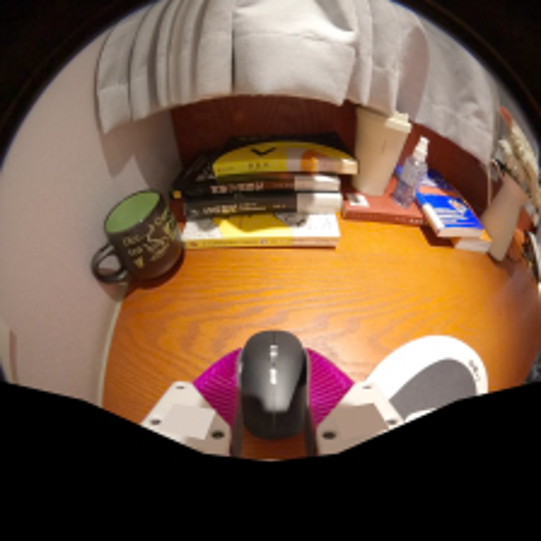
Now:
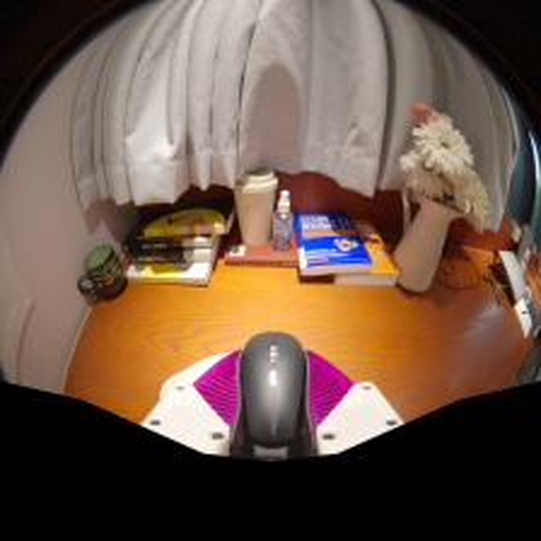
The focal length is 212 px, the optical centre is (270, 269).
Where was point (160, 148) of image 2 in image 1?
[322, 26]
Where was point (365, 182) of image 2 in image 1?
[485, 152]
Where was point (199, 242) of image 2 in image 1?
[322, 183]
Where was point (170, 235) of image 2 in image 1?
[266, 171]
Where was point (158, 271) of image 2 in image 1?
[249, 227]
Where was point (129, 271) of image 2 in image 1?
[185, 232]
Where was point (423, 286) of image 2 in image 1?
[502, 256]
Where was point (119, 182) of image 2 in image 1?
[216, 57]
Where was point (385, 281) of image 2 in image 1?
[483, 248]
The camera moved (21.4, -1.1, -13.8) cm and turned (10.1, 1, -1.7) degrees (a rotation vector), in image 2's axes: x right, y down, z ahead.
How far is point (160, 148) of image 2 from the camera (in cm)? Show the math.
Same point in image 1: (322, 26)
Lens distortion: too large to triangulate
Depth ~ 24.4 cm
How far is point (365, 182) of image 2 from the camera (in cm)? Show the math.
Same point in image 1: (485, 152)
Lens distortion: too large to triangulate
Depth ~ 32.4 cm
